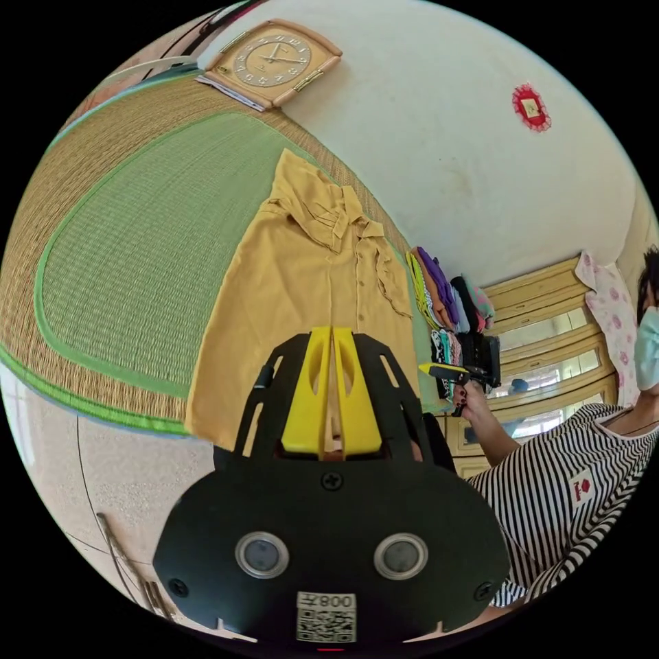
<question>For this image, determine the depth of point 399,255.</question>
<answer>90.5 cm</answer>
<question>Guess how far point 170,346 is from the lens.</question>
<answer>16.4 cm</answer>
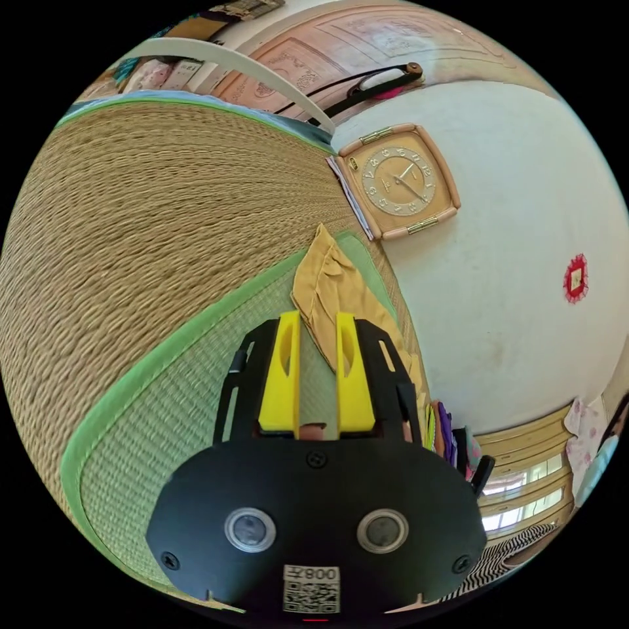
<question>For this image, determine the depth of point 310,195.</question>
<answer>33.1 cm</answer>
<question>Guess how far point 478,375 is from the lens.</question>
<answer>88.9 cm</answer>
